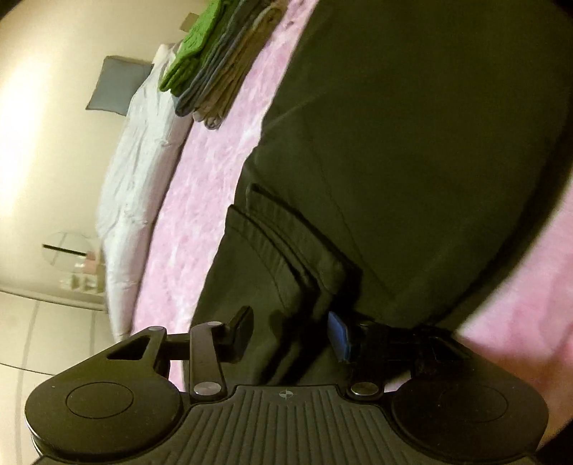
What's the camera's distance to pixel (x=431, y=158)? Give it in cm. 10.9
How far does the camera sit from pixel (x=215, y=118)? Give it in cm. 50.1
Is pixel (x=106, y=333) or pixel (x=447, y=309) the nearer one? pixel (x=447, y=309)
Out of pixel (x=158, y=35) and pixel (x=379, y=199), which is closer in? pixel (x=379, y=199)
